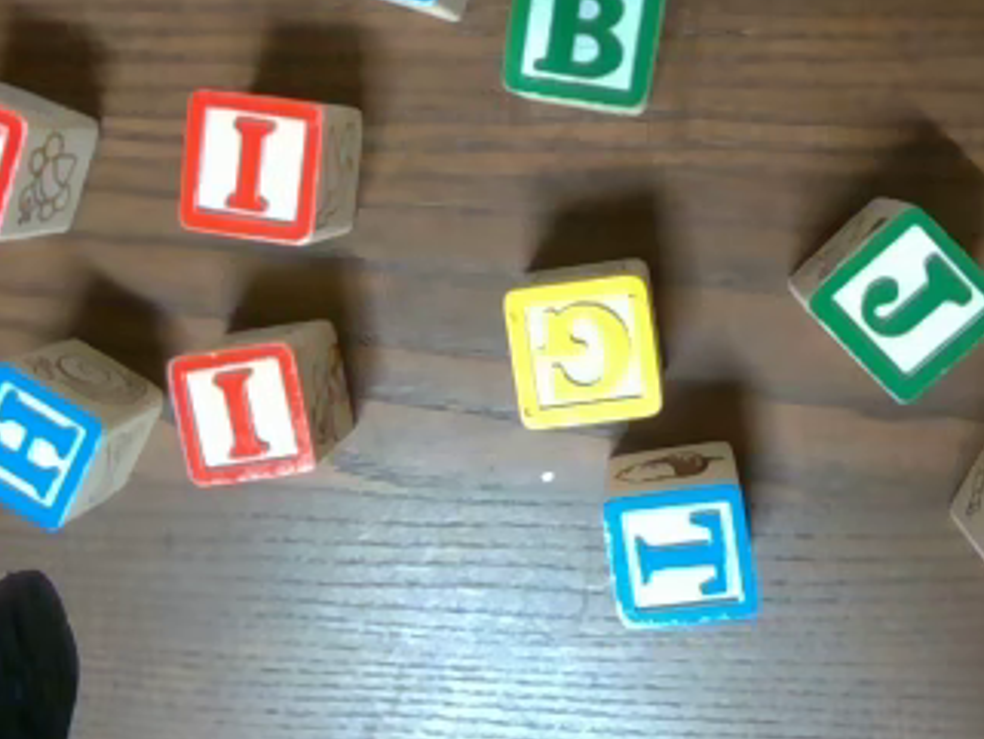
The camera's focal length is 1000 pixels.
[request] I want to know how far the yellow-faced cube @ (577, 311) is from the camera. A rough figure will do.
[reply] 0.21 m
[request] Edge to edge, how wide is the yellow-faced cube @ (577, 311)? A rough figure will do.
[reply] 0.03 m
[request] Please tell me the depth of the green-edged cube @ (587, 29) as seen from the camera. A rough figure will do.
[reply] 0.20 m
